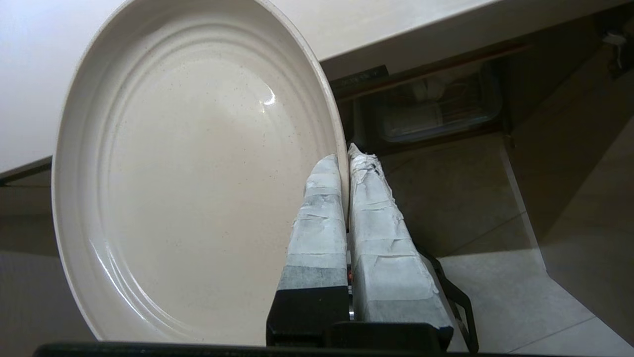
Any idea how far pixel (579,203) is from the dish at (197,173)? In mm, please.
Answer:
About 597 millimeters, straight-line.
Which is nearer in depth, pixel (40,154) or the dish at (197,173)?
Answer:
Should be the dish at (197,173).
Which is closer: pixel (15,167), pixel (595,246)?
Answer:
Pixel (15,167), it seems.
